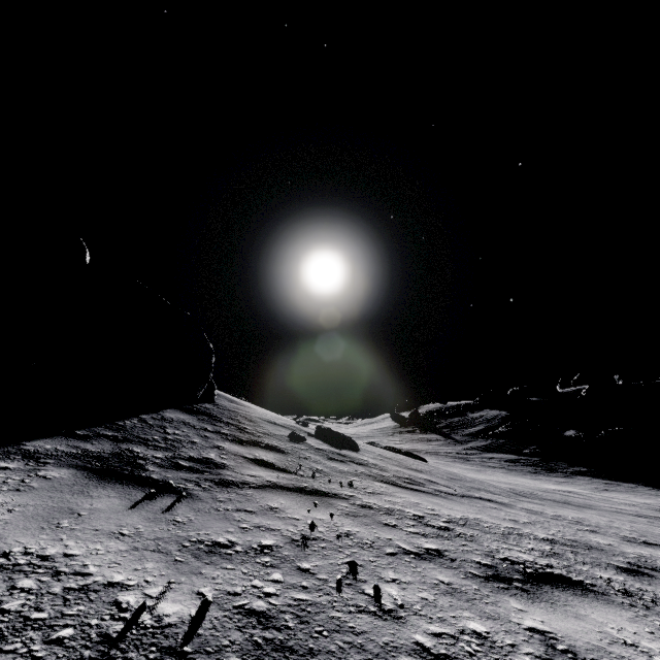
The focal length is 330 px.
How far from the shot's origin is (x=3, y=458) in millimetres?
2883

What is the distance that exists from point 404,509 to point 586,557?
5.72 feet

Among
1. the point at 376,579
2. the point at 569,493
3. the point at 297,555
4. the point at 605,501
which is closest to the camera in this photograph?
the point at 376,579

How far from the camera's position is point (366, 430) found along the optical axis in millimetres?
57375

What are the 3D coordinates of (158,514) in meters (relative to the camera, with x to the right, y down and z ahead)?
(-1.20, 1.29, 2.31)

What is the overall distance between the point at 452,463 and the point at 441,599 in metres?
26.6

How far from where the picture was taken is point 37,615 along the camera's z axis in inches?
47.8

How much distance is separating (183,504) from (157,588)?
3.80 feet

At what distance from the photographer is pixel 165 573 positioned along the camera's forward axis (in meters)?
1.61

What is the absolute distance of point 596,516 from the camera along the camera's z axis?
7.63 meters

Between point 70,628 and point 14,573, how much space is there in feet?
1.62

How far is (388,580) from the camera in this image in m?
1.93

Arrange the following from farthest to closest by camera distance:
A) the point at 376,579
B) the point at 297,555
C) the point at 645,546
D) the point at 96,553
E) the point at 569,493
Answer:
1. the point at 569,493
2. the point at 645,546
3. the point at 297,555
4. the point at 376,579
5. the point at 96,553

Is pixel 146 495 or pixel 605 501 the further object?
pixel 605 501

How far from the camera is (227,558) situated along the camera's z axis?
1862 millimetres

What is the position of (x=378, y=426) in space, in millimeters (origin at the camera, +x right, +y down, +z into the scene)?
(9185, 18079, 61875)

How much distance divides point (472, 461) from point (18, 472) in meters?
30.7

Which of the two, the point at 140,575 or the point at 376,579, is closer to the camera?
the point at 140,575

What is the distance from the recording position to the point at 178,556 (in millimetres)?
1795

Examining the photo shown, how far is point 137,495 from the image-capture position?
102 inches

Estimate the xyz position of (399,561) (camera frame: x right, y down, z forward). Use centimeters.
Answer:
(47, 155, 221)

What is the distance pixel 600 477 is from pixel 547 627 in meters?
30.6

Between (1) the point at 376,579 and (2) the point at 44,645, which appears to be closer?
(2) the point at 44,645
